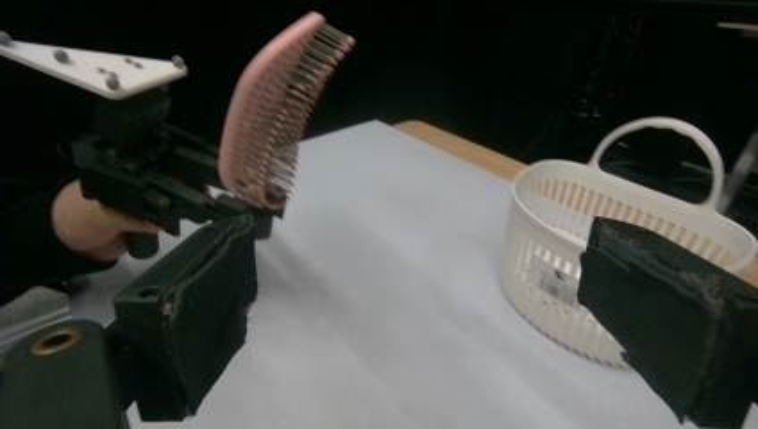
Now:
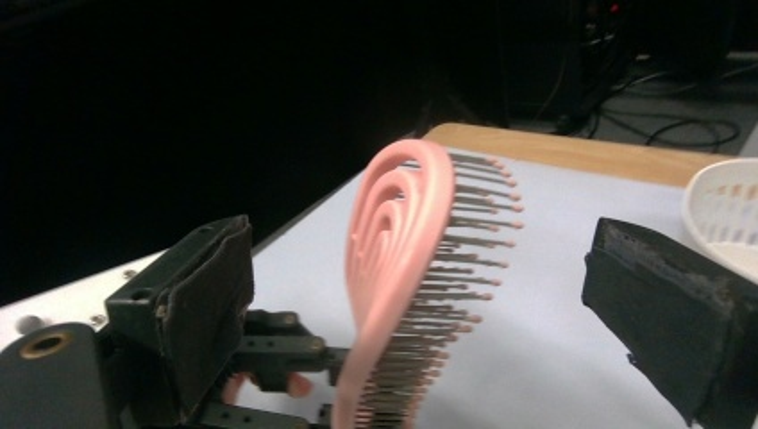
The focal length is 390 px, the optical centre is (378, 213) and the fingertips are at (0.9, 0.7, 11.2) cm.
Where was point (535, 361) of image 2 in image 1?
[396, 272]
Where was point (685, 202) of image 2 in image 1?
[514, 186]
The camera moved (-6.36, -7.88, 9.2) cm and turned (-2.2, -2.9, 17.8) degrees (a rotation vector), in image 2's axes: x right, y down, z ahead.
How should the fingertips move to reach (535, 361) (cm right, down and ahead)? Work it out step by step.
In image 1: (396, 272)
Lens distortion: small
Corrected for the turn = (396, 272) rotated by (2.2, 2.9, -17.8) degrees = (430, 246)
Shift in y = 246 - 361 = -115 px
Pixels from centre = 246 - 213 = 33 px
Depth = (focal length * move down - pixels from centre * move ahead) / shift = (390 * (-7.88) - 33 * 9.2) / (-115) = (-3073.2 - 303.6) / (-115) = -3376.8 / (-115) = 29.4 cm
Right of the camera = (x - centre x) * depth / focal length = (535 - 378) * 29.4 / 390 = 11.8 cm
Down from the camera = (y - centre y) * depth / focal length = (361 - 213) * 29.4 / 390 = 11.2 cm
From the fingertips = (right, down, depth) - fingertips = (11.8, 11.2, 29.4) - (0.9, 0.7, 11.2) = (10.9, 10.5, 18.2) cm
Would the fingertips close on that exact spot? no
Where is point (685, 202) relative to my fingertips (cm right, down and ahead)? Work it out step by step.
In image 1: (514, 186)
Lens distortion: small
Corrected for the turn = (514, 186) rotated by (2.2, 2.9, -17.8) degrees = (519, 126)
Shift in x = 519 - 685 = -166 px
Pixels from centre = 519 - 378 = 141 px
Depth = (focal length * move right - pixels from centre * move ahead) / shift = (390 * (-6.36) - 141 * 9.2) / (-166) = (-2480.4 - 1297.2) / (-166) = -3777.6 / (-166) = 22.8 cm
Right of the camera ≈ 18.2 cm
Down from the camera ≈ -0.7 cm
From the fingertips = (right, down, depth) - fingertips = (18.2, -0.7, 22.8) - (0.9, 0.7, 11.2) = (17.3, -1.4, 11.6) cm
Would the fingertips close on that exact spot? no
